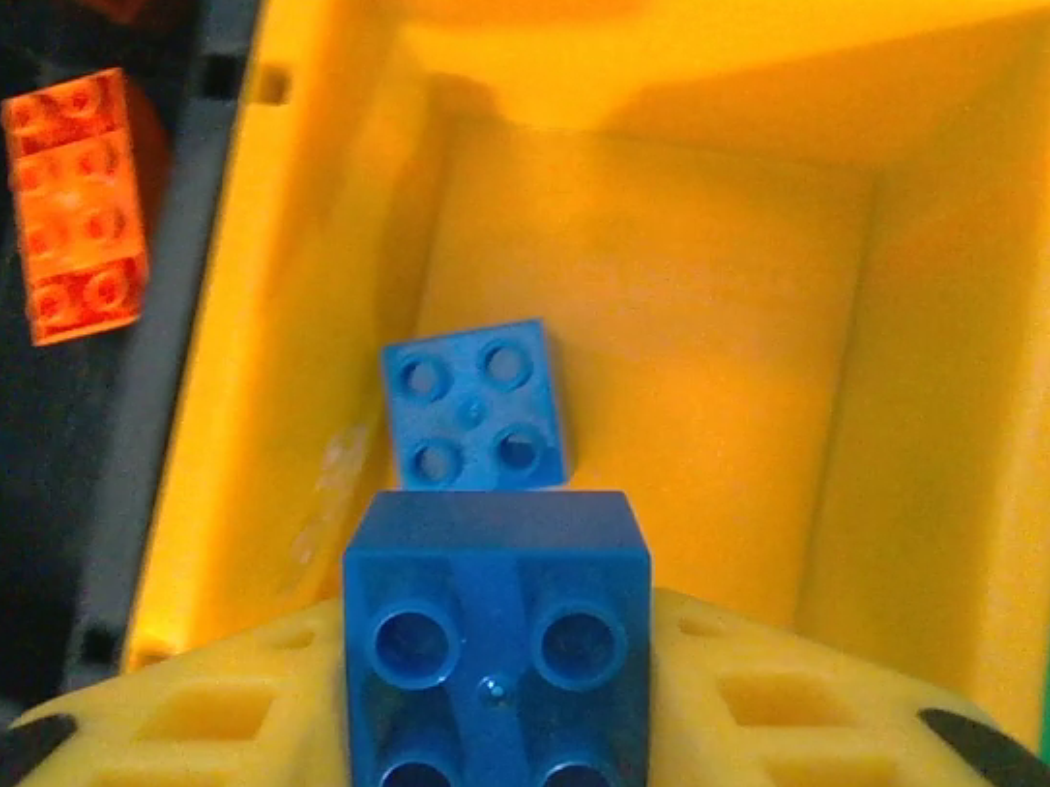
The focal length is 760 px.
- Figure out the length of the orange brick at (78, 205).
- I'd put the orange brick at (78, 205) at 2.5 inches.
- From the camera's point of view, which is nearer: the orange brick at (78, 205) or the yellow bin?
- Should be the yellow bin.
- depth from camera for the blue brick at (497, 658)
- The blue brick at (497, 658) sits about 3.0 inches away.
